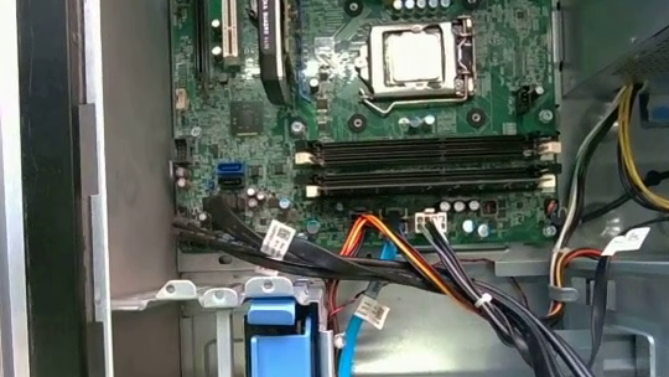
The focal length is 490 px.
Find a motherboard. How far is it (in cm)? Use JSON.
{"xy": [346, 87], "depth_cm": 31.5}
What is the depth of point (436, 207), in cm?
30.6
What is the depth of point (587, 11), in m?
0.284
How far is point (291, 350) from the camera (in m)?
0.179
